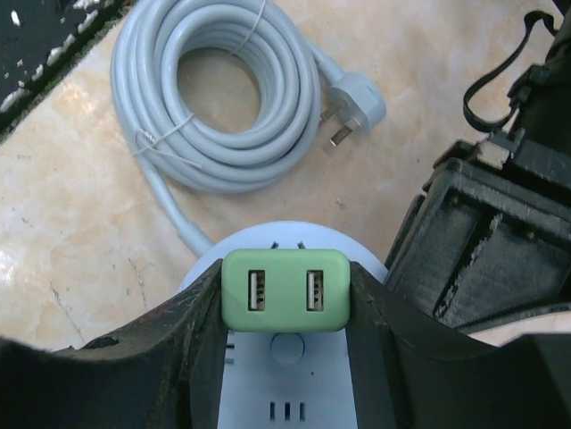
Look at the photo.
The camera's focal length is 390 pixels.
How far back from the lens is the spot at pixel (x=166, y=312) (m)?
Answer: 0.096m.
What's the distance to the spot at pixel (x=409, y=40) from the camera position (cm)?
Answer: 26.9cm.
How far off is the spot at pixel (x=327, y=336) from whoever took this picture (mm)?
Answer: 162mm.
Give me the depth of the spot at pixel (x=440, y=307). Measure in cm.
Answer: 14.7cm.
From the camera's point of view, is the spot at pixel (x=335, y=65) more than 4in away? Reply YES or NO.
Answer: YES.
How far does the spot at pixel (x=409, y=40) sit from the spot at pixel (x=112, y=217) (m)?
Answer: 0.227m.
